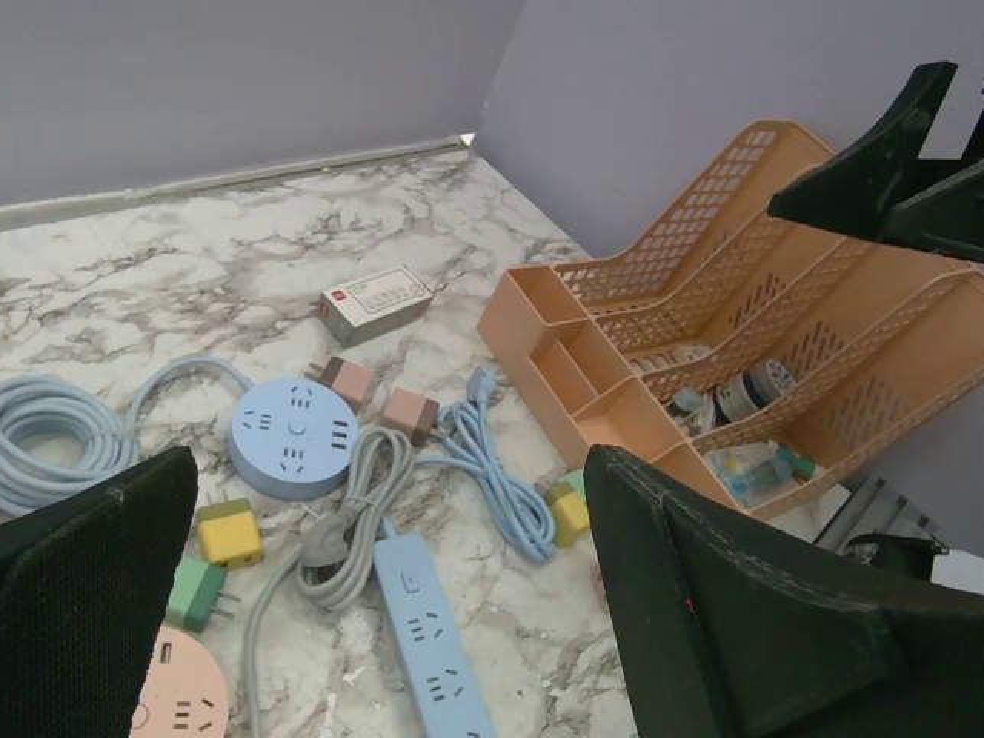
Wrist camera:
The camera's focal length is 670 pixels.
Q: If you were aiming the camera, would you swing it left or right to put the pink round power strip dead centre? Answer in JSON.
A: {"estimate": "left"}
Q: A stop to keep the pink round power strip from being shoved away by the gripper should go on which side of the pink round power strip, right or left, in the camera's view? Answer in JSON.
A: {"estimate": "left"}
